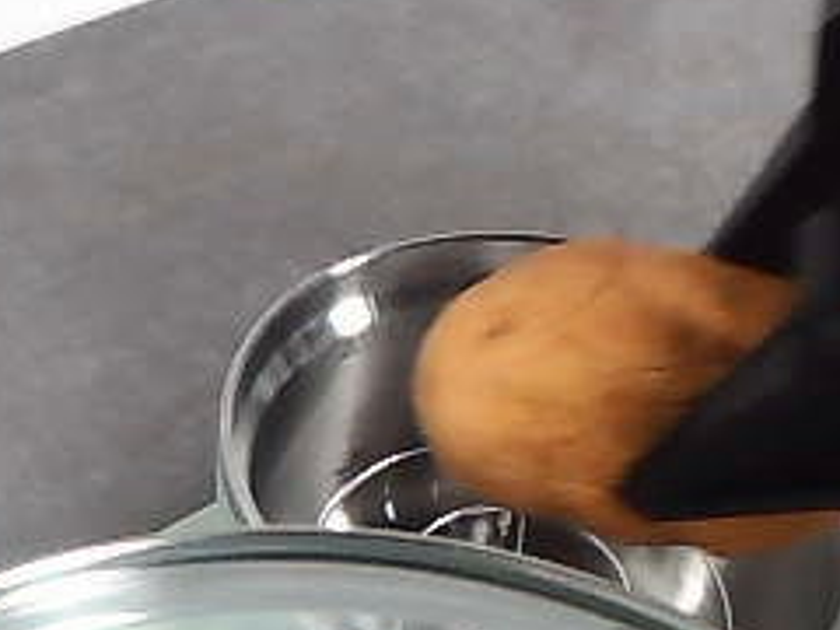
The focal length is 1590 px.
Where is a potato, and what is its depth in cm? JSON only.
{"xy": [575, 351], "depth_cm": 33.2}
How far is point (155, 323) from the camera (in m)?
0.603
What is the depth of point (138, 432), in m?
0.562
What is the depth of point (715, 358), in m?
0.325
